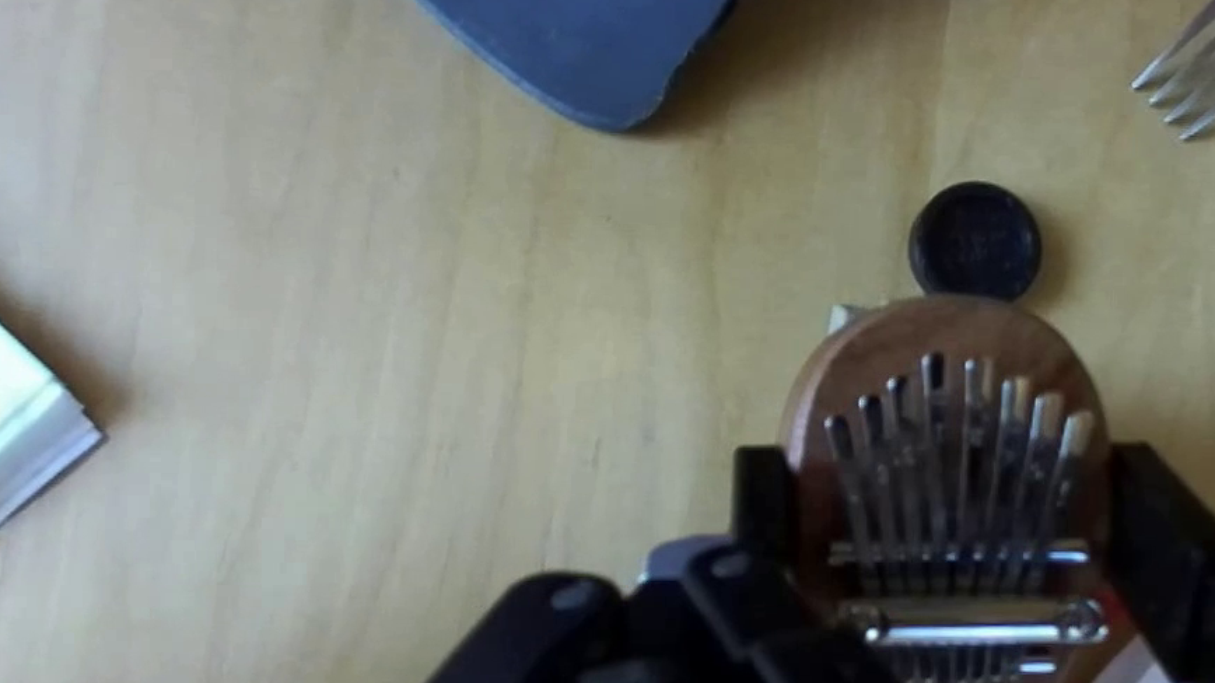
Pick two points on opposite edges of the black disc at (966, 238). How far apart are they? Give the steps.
Physical size ~ 3.2 cm
Endpoints: (911, 232), (1041, 247)
Apparent size = sqrt((1041 - 911)**2 + (247 - 232)**2) = 131 px
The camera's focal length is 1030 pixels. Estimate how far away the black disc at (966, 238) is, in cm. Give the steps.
Depth = focal length * physical size / apparent size = 1030 * 3.2 / 131 = 25.2 cm
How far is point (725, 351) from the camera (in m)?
0.242
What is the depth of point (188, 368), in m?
0.225
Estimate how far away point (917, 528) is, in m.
0.155
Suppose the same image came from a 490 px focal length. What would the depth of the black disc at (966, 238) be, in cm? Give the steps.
Depth = focal length * physical size / apparent size = 490 * 3.2 / 131 = 12.0 cm
